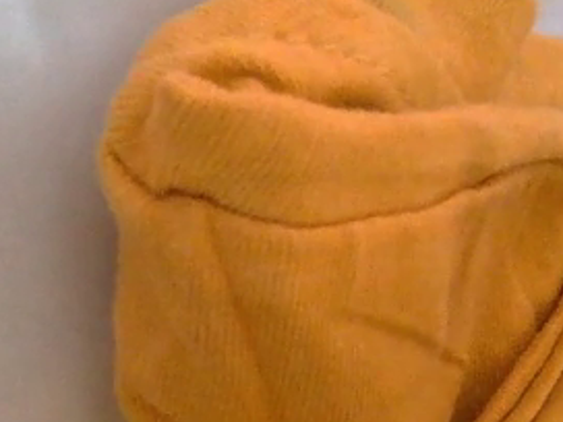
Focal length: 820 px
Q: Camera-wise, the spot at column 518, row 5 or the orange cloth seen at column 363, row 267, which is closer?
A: the orange cloth seen at column 363, row 267
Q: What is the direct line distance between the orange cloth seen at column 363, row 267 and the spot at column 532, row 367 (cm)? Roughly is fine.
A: 5 cm
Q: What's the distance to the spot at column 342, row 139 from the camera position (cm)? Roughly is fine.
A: 7 cm
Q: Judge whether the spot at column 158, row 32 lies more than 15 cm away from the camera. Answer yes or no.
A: no
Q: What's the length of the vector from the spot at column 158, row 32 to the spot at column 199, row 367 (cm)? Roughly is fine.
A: 3 cm
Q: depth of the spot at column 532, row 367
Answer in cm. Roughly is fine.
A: 11 cm
